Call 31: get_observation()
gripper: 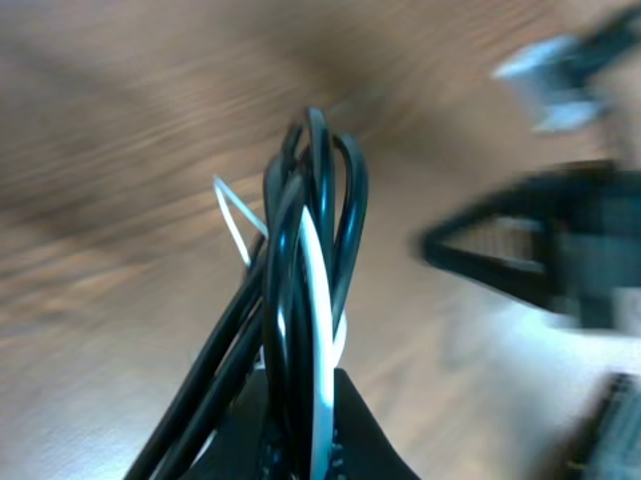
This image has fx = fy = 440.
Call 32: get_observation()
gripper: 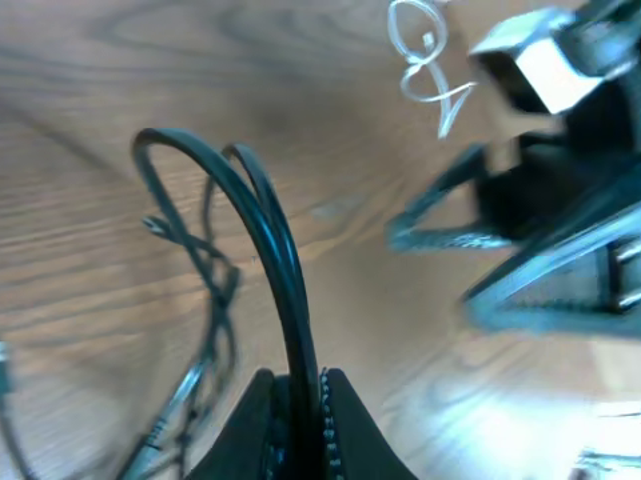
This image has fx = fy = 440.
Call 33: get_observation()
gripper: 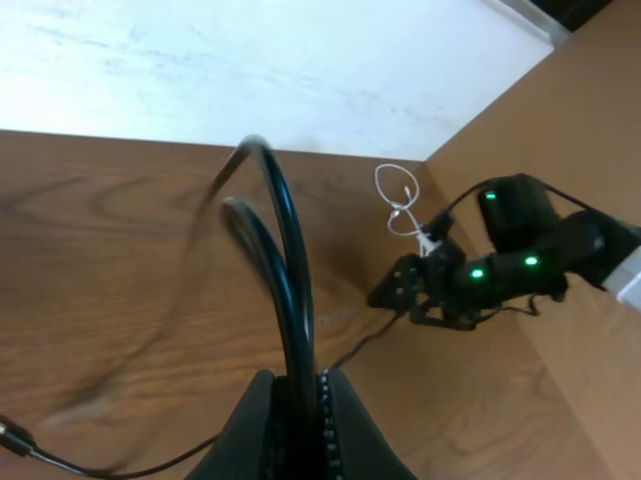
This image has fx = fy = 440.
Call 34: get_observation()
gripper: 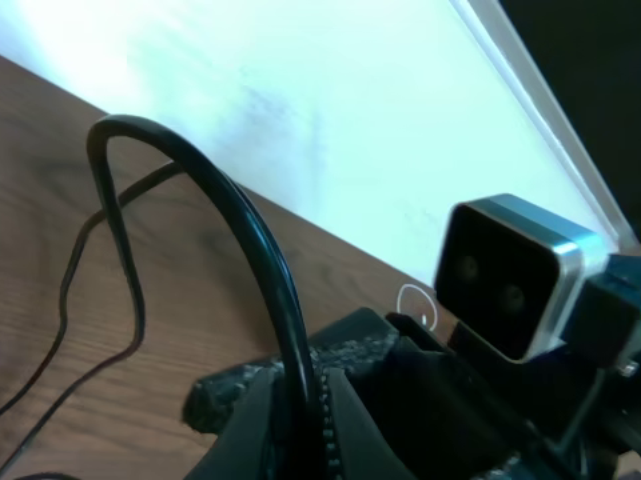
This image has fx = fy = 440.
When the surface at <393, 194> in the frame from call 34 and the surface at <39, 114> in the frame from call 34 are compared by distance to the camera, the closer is the surface at <39, 114> in the frame from call 34.
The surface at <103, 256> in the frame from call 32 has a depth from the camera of 0.308m.
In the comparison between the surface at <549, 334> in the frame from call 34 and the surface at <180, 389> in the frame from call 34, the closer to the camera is the surface at <549, 334> in the frame from call 34.
